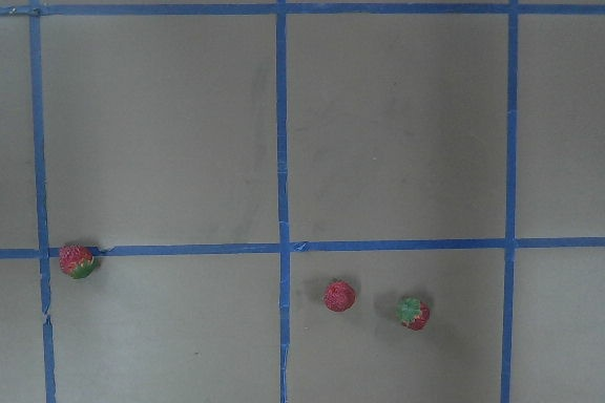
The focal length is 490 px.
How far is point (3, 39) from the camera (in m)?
0.474
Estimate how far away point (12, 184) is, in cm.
48.5
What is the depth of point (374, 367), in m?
0.515
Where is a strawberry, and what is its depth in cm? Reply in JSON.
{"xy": [78, 262], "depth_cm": 46.8}
